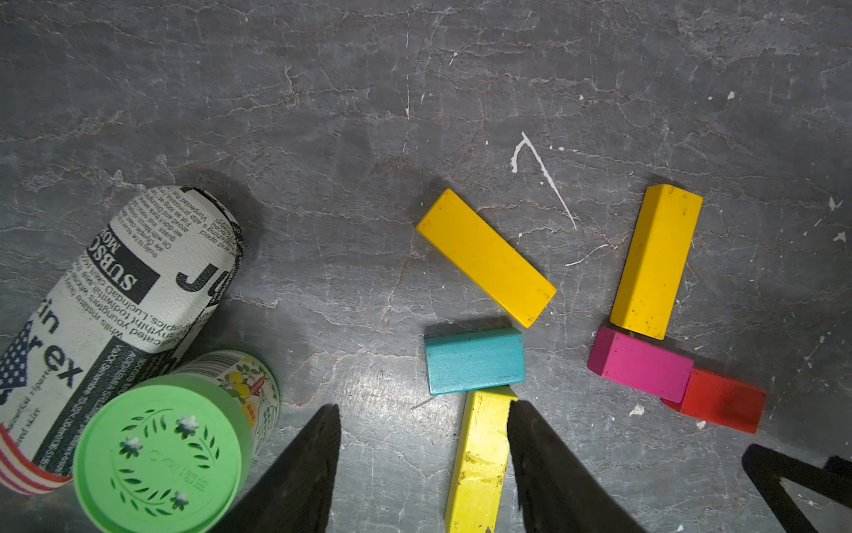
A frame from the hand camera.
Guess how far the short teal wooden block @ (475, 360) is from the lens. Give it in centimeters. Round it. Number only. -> 18
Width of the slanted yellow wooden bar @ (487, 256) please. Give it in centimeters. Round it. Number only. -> 3
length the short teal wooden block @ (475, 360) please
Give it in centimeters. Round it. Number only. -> 6
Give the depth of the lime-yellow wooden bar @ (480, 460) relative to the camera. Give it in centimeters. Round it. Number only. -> 19
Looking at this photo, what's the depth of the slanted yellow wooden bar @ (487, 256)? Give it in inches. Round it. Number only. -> 7
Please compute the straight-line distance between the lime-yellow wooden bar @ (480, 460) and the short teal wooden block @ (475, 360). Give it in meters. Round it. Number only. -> 0.06
